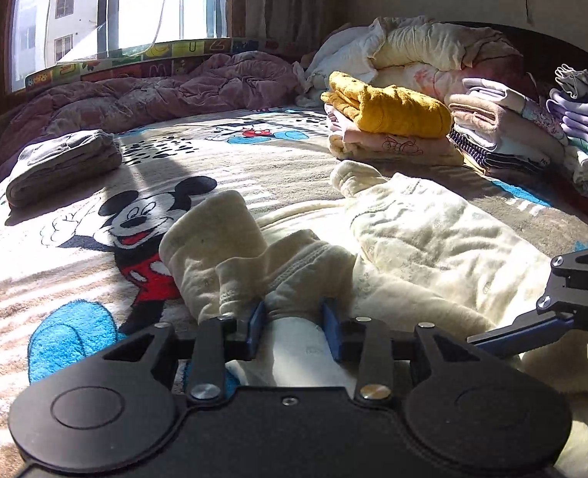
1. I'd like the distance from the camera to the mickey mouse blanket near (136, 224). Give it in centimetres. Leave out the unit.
26.3
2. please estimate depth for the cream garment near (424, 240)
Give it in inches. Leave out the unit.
6.5
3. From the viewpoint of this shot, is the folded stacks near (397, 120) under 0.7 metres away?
Yes
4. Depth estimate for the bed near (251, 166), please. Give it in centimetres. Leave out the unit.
40.6
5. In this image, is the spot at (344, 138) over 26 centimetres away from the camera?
Yes
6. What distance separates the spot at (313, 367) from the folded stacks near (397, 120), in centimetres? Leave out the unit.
40.7
